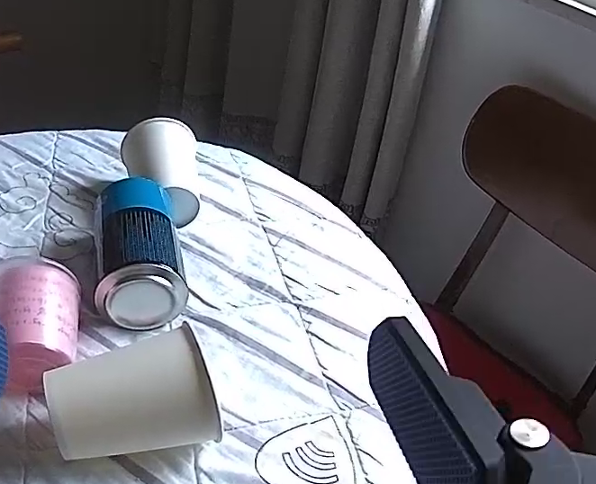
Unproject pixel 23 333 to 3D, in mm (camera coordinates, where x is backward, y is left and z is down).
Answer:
(-299, 160, 58)

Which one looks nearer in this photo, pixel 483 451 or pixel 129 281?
pixel 483 451

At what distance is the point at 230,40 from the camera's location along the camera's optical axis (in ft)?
4.032

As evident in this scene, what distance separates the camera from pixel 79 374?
28.1 cm

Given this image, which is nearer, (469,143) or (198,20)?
(469,143)

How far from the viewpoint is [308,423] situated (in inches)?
13.90

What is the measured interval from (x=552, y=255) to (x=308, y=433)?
667mm

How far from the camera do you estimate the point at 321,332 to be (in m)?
0.425

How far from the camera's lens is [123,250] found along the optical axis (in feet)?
1.228

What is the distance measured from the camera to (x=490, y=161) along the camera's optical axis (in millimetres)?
831

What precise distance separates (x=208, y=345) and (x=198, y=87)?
108.0 cm

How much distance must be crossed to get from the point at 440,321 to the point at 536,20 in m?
0.518

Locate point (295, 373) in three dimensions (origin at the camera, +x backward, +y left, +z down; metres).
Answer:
(-0.387, 0.000, 0.093)

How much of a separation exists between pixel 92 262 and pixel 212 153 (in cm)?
23.4

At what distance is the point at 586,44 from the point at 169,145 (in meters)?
0.663

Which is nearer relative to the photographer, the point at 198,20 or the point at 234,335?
the point at 234,335

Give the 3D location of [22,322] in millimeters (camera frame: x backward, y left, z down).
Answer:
(-304, 164, 52)

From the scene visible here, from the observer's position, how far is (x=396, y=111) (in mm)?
953

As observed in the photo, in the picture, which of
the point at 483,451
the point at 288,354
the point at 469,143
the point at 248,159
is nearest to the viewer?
the point at 483,451

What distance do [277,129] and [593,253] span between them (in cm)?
70.3

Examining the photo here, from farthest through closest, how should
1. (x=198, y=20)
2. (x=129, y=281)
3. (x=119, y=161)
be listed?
1. (x=198, y=20)
2. (x=119, y=161)
3. (x=129, y=281)

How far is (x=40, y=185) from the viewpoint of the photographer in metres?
0.508

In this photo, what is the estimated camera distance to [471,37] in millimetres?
884
